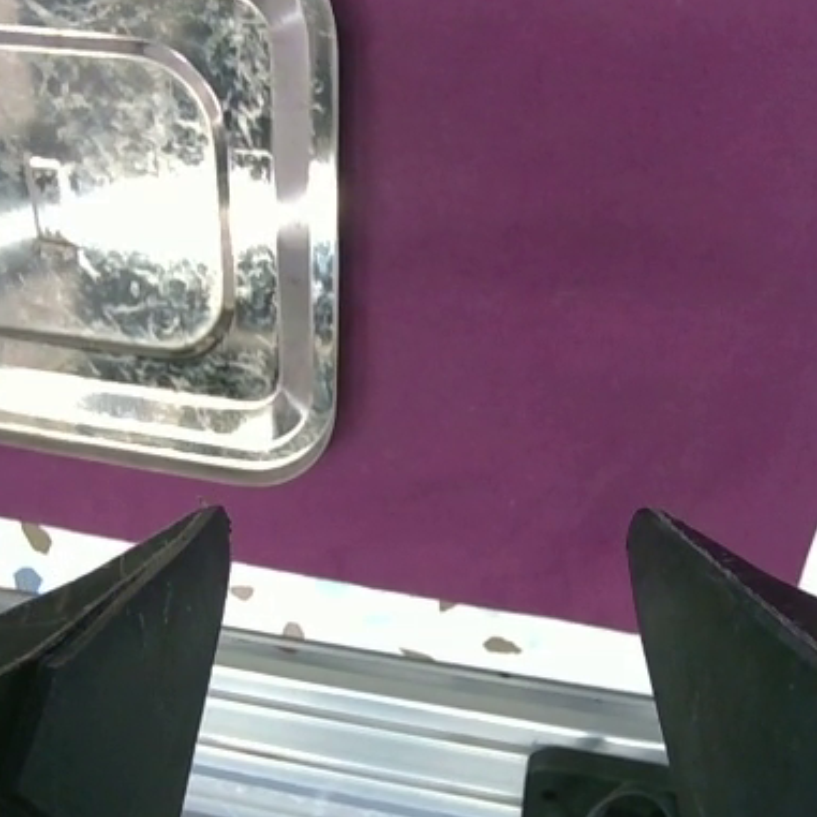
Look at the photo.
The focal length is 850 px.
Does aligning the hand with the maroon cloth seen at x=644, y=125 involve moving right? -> Yes.
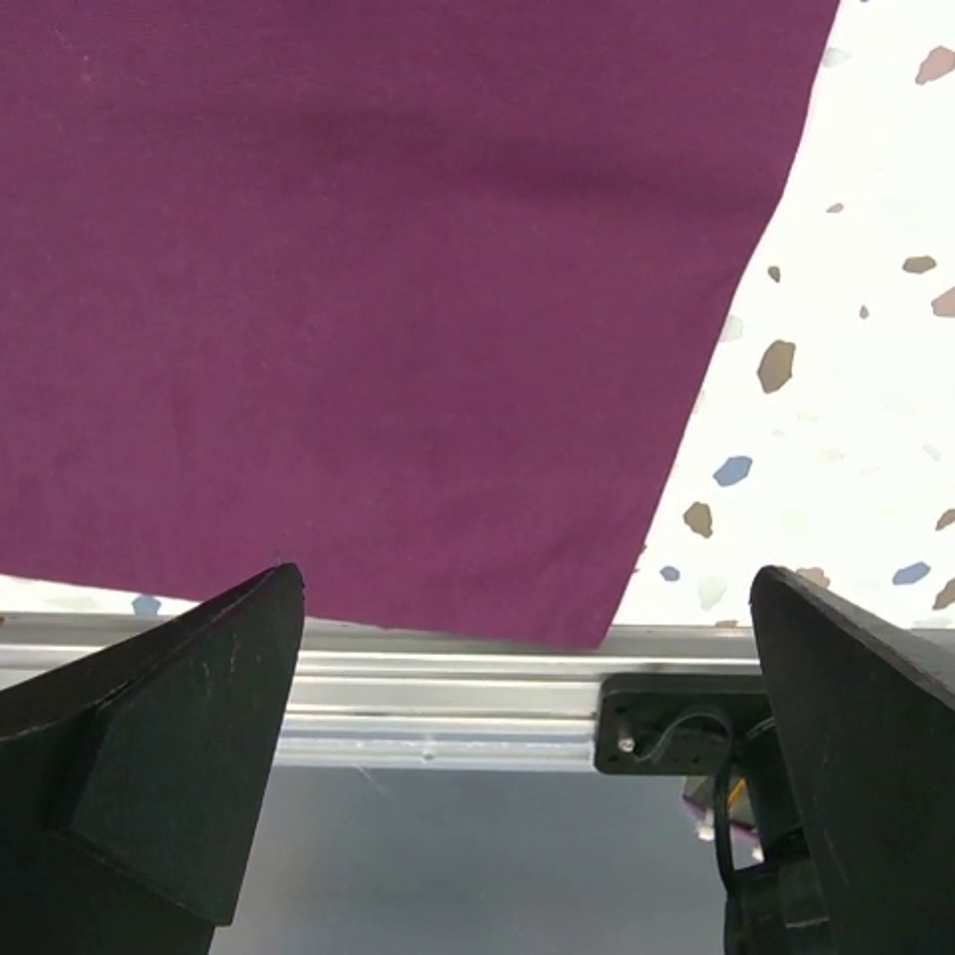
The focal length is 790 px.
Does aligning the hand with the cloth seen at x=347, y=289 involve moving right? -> No.
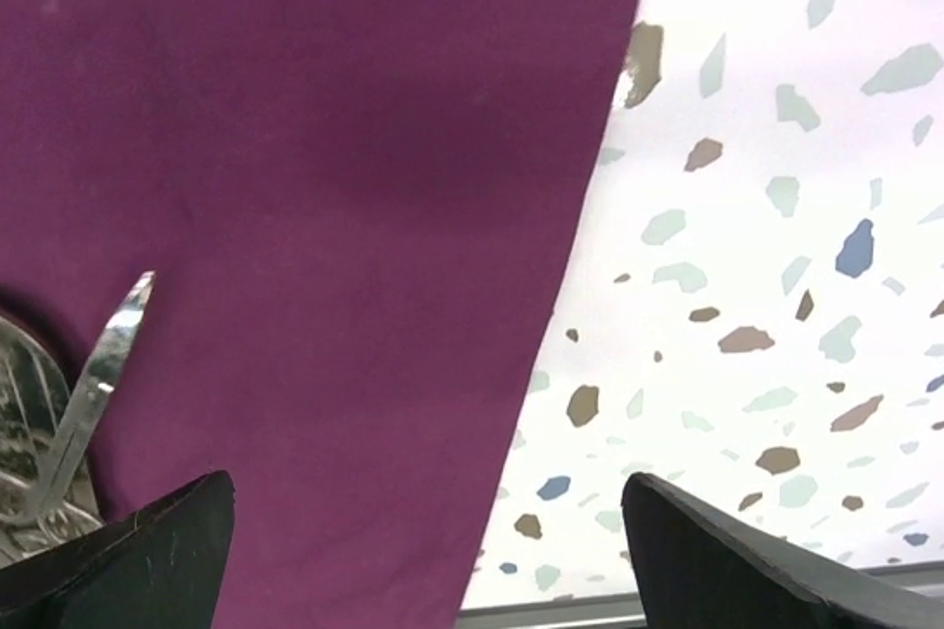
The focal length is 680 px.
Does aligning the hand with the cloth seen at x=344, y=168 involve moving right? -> No.
